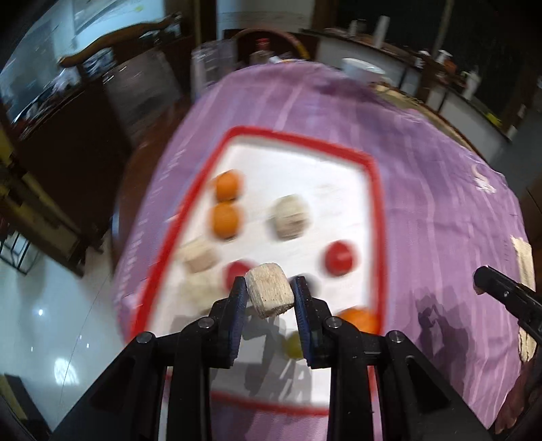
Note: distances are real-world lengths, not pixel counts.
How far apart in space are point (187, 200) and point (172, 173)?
0.269 feet

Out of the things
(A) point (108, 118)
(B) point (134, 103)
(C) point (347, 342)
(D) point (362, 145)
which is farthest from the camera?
(B) point (134, 103)

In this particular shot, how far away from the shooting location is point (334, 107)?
0.35 meters

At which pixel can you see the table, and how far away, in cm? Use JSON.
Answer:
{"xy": [440, 217], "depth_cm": 24.7}

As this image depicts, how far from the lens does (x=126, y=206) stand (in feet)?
0.85

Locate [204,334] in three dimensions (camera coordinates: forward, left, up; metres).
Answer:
(0.067, 0.024, -0.039)

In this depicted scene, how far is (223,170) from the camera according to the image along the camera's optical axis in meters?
0.26

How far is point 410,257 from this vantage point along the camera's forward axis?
0.690ft

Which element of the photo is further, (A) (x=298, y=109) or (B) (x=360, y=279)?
(A) (x=298, y=109)

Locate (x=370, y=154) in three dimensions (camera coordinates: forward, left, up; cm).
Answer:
(29.4, -16.2, 12.0)

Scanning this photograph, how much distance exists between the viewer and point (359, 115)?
37.2 centimetres

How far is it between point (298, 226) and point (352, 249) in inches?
2.21

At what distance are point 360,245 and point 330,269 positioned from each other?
5.7 cm

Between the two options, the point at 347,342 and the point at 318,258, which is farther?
the point at 318,258

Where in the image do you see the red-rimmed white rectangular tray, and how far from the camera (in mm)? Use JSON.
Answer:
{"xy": [371, 189], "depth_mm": 243}

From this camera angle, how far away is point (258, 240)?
0.21m

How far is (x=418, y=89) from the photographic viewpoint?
90.9 cm

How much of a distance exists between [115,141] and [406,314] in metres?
0.72

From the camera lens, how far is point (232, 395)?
0.437 feet
